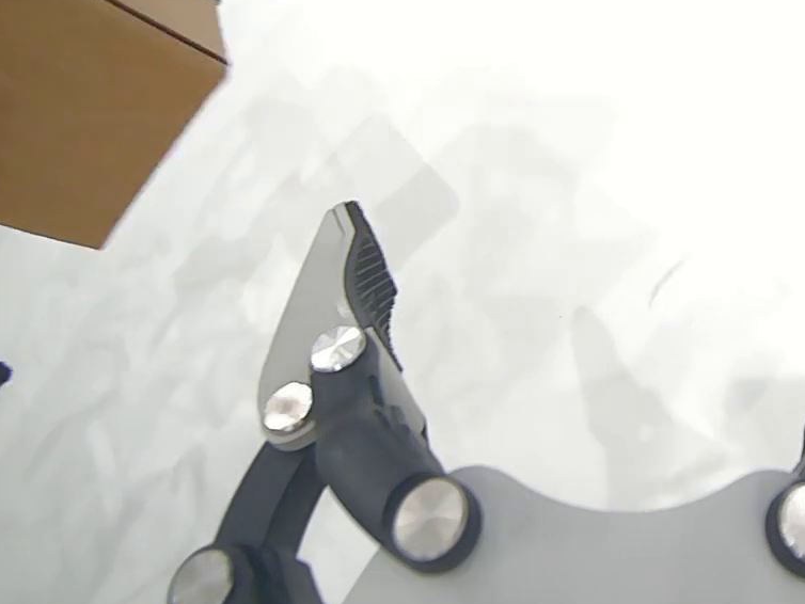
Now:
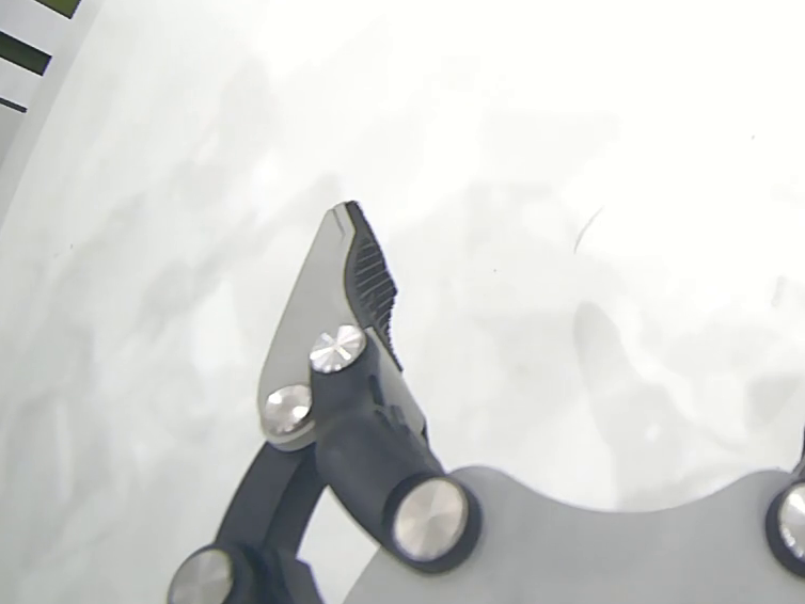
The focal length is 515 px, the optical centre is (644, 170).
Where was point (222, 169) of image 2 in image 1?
[244, 169]
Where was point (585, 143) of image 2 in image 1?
[648, 189]
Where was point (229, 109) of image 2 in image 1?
[253, 105]
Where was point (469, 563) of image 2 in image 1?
on the gripper
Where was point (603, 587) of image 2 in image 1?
on the gripper
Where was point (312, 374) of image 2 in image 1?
on the gripper
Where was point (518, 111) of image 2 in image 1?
[574, 145]
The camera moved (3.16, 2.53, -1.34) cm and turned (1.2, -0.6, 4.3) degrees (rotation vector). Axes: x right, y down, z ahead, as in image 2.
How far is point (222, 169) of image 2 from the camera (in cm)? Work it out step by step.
Same point in image 1: (244, 169)
Lens distortion: too large to triangulate
Depth by eye ~ 32.4 cm
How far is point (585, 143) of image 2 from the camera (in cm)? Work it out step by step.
Same point in image 1: (648, 189)
Lens distortion: small
Corrected for the turn = (648, 189) rotated by (-1.2, 0.6, -4.3) degrees = (655, 199)
Shift in x = 655 - 585 = 70 px
Pixels from centre = 655 - 644 = 11 px
Depth = (focal length * move right - pixels from centre * move ahead) / shift = (515 * 3.16 - 11 * (-1.34)) / 70 = (1627.4 - (-14.74)) / 70 = 1642.14 / 70 = 23.5 cm
